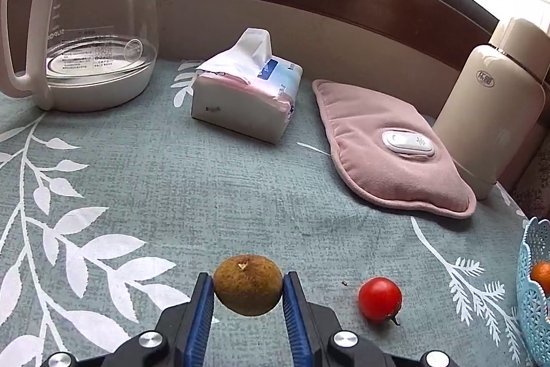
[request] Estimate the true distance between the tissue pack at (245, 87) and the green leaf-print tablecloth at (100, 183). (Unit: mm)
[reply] 149 millimetres
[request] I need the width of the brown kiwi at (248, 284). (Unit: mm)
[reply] 27 millimetres
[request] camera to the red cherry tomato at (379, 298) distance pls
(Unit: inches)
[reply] 6.3 inches
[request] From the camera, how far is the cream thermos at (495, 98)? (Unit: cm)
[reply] 25.4 centimetres
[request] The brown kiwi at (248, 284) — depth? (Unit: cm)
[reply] 11.2 centimetres
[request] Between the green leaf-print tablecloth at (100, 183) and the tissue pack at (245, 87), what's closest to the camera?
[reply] the green leaf-print tablecloth
